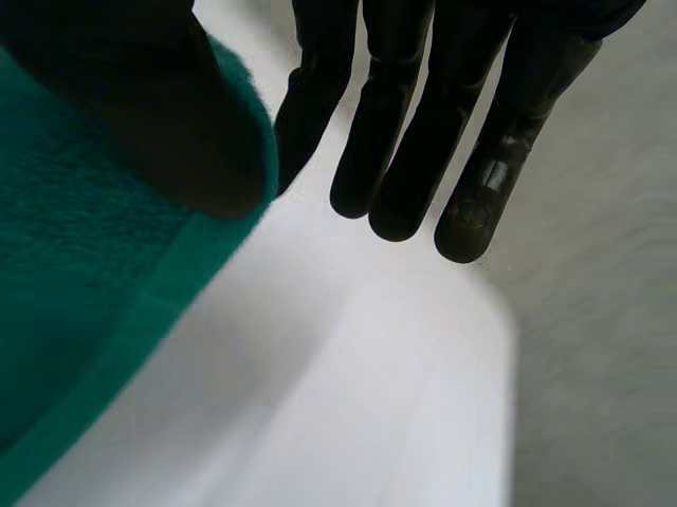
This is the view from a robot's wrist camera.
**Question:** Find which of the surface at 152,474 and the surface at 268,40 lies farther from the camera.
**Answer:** The surface at 268,40

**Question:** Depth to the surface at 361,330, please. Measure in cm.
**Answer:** About 37.4 cm

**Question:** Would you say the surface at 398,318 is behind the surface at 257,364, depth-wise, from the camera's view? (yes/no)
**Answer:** Yes

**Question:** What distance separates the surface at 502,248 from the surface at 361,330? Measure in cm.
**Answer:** About 32.9 cm

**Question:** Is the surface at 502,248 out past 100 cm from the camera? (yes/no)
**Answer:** No

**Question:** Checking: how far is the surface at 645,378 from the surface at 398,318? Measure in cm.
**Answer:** About 43.3 cm

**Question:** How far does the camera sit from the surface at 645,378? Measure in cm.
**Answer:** About 59.4 cm

